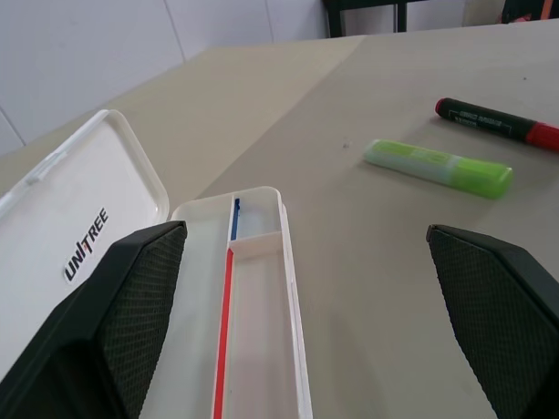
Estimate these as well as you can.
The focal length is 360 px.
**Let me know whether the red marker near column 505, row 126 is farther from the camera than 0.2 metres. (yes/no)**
yes

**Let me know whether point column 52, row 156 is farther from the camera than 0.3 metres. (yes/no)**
no

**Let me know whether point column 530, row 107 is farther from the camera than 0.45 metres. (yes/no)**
no

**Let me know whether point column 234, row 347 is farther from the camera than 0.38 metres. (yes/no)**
no

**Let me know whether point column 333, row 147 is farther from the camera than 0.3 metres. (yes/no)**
yes

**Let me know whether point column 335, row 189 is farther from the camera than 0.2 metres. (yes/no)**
yes

